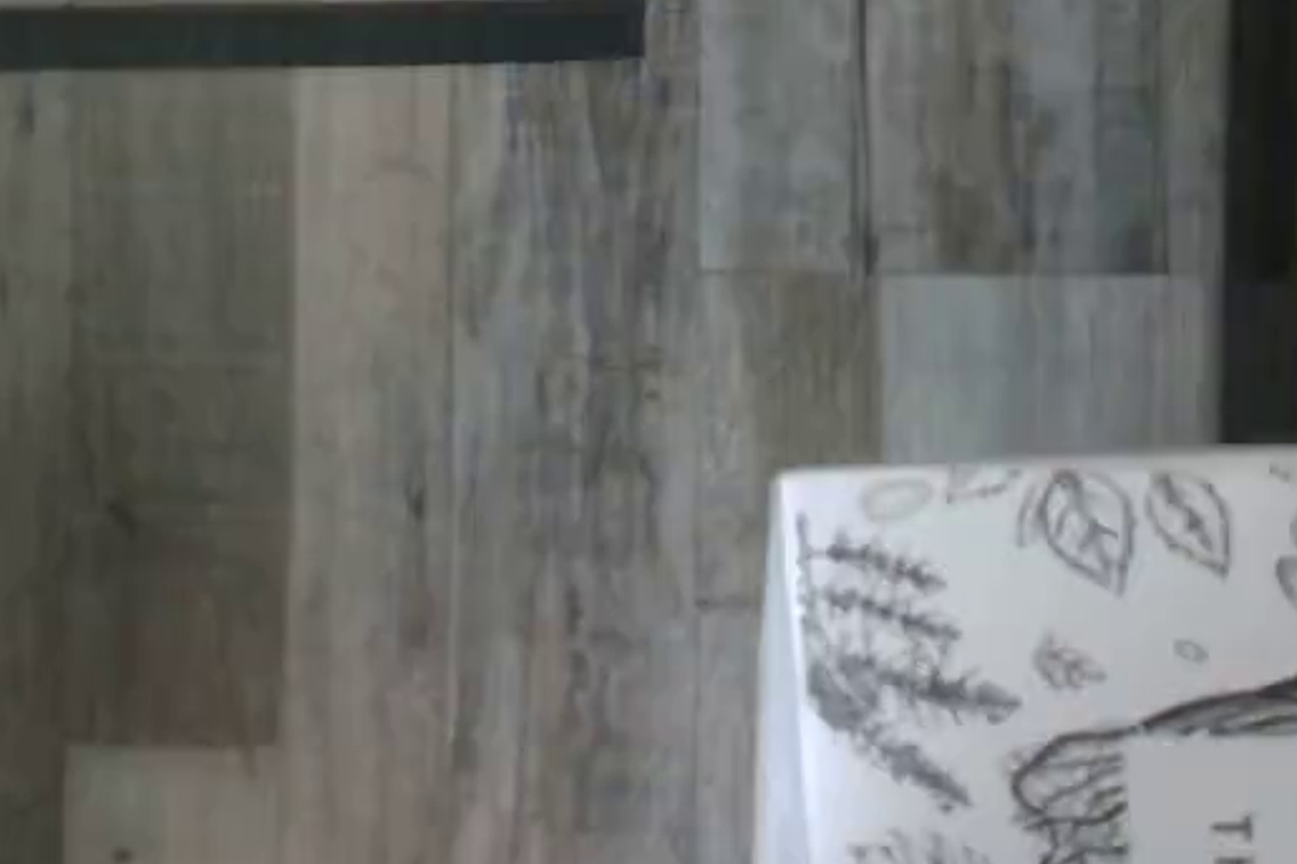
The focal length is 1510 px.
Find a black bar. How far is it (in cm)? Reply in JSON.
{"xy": [275, 31], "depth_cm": 44.5}
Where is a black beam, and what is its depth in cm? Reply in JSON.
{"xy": [1273, 109], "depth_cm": 43.4}
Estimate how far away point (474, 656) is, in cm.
44.0
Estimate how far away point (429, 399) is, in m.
0.442
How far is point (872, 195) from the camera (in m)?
0.439
